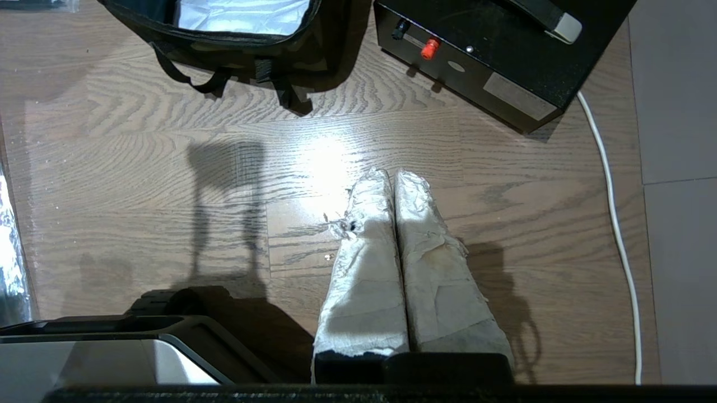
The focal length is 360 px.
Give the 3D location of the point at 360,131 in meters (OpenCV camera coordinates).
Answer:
(-0.002, -0.118, 0.597)

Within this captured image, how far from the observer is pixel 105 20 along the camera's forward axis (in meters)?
0.627

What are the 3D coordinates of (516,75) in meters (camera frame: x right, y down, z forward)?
(0.186, -0.153, 0.429)

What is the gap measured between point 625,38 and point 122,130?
2.789 ft

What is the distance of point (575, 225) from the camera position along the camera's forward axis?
55.7 centimetres

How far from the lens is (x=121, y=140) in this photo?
624mm

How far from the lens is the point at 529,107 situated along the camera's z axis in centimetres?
46.4

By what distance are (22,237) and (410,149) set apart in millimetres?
703

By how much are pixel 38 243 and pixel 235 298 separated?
373 millimetres

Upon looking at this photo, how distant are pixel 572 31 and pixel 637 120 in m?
0.238

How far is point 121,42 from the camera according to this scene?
0.625m

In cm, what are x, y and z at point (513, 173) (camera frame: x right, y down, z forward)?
(24.1, -4.7, 57.0)

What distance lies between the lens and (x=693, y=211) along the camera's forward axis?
1.550ft

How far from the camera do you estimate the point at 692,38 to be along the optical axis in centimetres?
46.1

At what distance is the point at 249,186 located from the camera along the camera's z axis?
60.6 cm

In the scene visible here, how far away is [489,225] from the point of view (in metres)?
0.569

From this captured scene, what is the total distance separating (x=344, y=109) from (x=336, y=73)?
6.3cm

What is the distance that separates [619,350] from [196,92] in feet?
2.651
